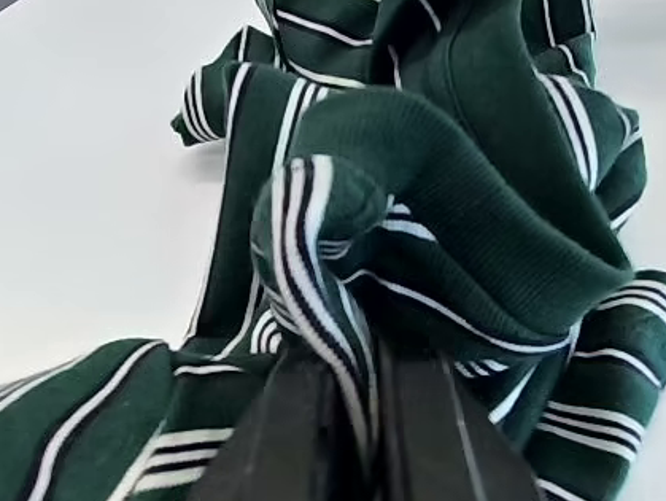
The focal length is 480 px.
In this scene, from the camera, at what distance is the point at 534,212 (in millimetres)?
98

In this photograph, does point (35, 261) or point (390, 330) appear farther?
point (35, 261)

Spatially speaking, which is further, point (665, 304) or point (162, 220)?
point (162, 220)

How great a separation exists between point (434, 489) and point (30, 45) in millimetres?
478

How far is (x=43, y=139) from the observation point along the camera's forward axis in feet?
1.02

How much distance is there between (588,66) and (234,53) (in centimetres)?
14.9

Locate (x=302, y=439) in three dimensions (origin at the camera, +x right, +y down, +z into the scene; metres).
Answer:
(-0.004, 0.025, 0.060)

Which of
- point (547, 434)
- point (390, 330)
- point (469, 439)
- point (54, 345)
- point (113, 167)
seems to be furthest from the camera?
point (113, 167)

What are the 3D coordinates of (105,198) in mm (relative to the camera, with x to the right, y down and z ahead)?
(-122, -28, 261)

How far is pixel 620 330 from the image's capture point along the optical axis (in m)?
0.13

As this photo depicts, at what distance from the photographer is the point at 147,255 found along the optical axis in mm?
225

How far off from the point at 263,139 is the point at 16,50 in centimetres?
37.2

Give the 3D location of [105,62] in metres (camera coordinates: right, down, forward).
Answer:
(-0.166, -0.134, 0.370)

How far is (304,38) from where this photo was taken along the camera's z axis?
0.19m

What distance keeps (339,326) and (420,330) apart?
0.071 ft

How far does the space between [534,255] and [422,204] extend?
0.02 metres

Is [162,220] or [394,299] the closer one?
[394,299]

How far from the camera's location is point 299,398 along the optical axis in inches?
2.59

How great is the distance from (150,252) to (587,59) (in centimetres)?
19.8

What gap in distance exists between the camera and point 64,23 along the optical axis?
429mm

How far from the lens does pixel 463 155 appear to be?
0.290ft

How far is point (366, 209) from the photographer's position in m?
0.08

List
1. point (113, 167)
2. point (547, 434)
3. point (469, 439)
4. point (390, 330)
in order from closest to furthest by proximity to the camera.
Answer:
1. point (469, 439)
2. point (390, 330)
3. point (547, 434)
4. point (113, 167)
